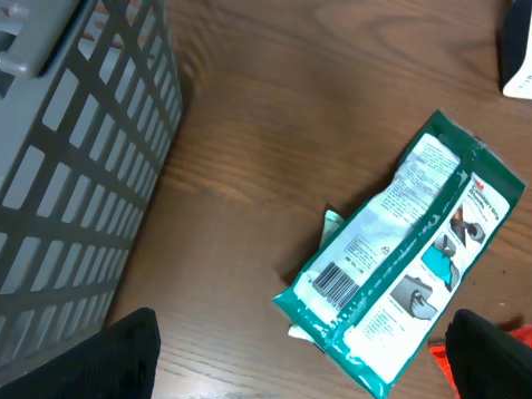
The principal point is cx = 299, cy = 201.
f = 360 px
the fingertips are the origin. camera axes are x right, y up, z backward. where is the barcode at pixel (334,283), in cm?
(3.2, -4.3, -24.3)

